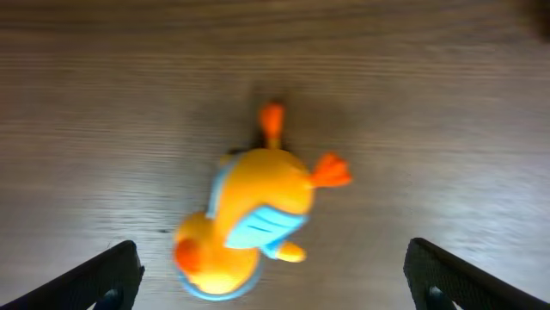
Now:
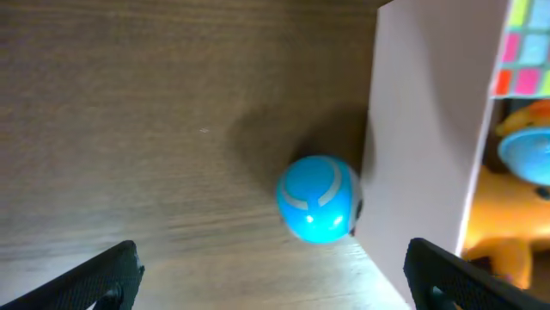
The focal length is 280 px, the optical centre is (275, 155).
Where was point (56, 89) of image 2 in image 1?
out of view
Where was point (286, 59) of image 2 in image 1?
out of view
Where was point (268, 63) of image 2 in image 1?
out of view
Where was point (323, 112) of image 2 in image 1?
out of view
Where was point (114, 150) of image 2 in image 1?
out of view
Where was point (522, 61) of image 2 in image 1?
out of view
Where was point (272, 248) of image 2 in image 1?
[412, 55]
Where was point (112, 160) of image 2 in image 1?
out of view
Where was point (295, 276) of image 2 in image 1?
[437, 110]
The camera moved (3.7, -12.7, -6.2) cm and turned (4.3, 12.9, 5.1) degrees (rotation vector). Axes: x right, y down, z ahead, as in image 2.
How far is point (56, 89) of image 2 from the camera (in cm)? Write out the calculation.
Match in image 1: out of view, so can't triangulate
Depth by eye ≈ 18.4 cm
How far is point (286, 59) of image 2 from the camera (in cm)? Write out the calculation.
Match in image 1: out of view, so can't triangulate
Depth by eye ≈ 20.1 cm
